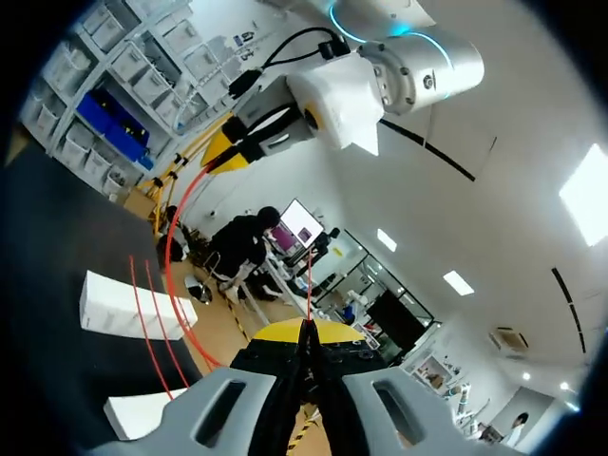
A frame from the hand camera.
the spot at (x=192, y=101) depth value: 1.07 m
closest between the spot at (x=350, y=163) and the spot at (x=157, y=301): The spot at (x=157, y=301)
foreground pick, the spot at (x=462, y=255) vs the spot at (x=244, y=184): The spot at (x=462, y=255)
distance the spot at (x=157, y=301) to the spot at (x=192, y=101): 1.47 m
